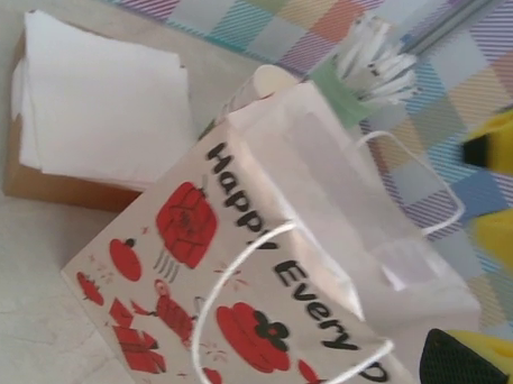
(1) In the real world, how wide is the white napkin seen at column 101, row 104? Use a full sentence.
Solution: The width across the white napkin seen at column 101, row 104 works out to 20.2 cm.
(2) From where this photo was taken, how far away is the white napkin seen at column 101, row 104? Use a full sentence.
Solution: The distance from the camera to the white napkin seen at column 101, row 104 comes out to 47.2 cm.
